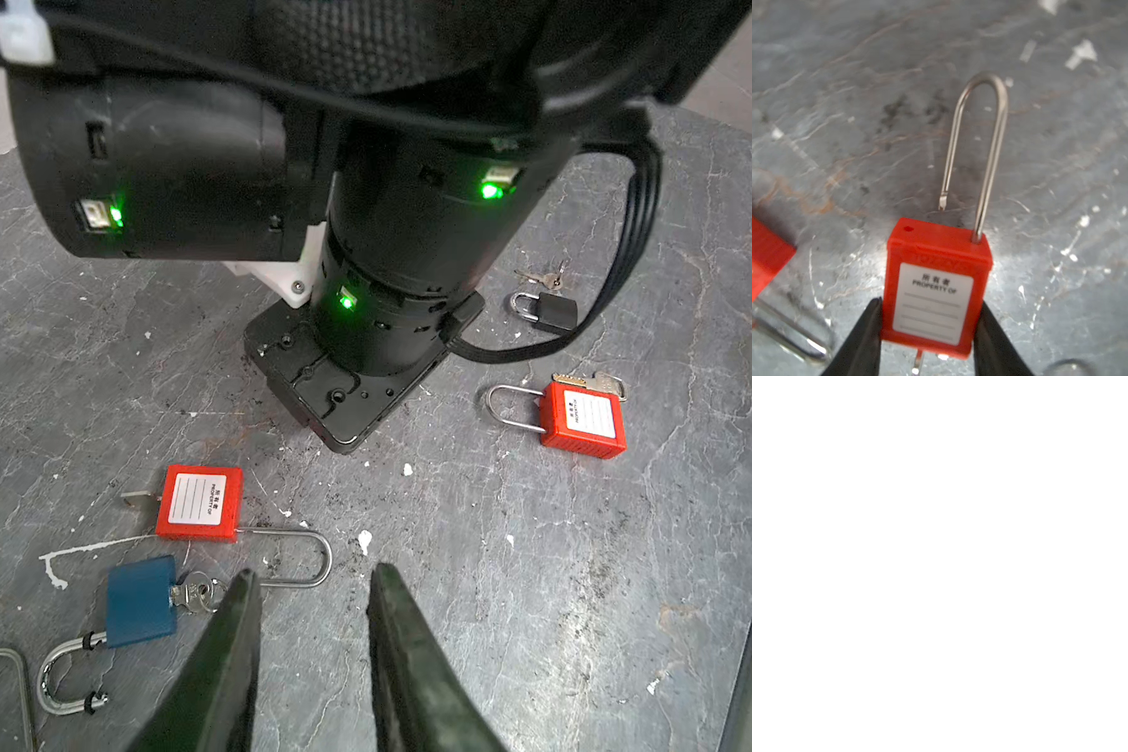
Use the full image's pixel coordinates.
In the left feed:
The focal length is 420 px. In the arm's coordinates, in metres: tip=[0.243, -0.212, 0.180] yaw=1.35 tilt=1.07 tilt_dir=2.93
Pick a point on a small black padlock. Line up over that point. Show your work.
Small black padlock: at (555, 310)
Where the gripper would land: (316, 639)
Offset right in the picture ≈ 0.195 m
Offset up in the picture ≈ 0.206 m
Picture right, in the arm's axes = (cos(yaw), sin(yaw)) = (cos(1.35), sin(1.35)) = (0.219, 0.976)
Picture up, in the arm's axes = (-sin(yaw), cos(yaw)) = (-0.976, 0.219)
Move = offset right · picture right + offset up · picture up = 0.195 · (0.219, 0.976) + 0.206 · (-0.976, 0.219) = (-0.158, 0.235) m
New position = tip + move = (0.243, -0.212) + (-0.158, 0.235) = (0.085, 0.023) m
Length of the move = √((-0.158)² + 0.235²) = 0.283 m
Lined up already (within 0.02 m)? 0.283 ≥ 0.02, so no
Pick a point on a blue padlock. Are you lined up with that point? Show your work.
Blue padlock: at (141, 602)
Where the gripper would land: (316, 639)
Offset right in the picture ≈ -0.094 m
Offset up in the picture ≈ 0.016 m
Picture right, in the arm's axes = (cos(yaw), sin(yaw)) = (cos(1.35), sin(1.35)) = (0.219, 0.976)
Picture up, in the arm's axes = (-sin(yaw), cos(yaw)) = (-0.976, 0.219)
Move = offset right · picture right + offset up · picture up = -0.094 · (0.219, 0.976) + 0.016 · (-0.976, 0.219) = (-0.036, -0.088) m
New position = tip + move = (0.243, -0.212) + (-0.036, -0.088) = (0.207, -0.300) m
Length of the move = √((-0.036)² + (-0.088)²) = 0.095 m
Lined up (within 0.02 m)? 0.095 ≥ 0.02, so no
